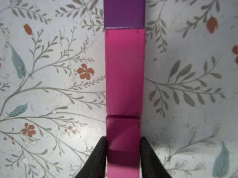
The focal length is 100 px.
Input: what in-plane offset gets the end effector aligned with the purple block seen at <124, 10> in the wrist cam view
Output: 0.1 centimeters to the left, then 9.8 centimeters up
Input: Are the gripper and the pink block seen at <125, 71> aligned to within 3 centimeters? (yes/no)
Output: no
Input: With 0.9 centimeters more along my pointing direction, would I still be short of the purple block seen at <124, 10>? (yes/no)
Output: yes
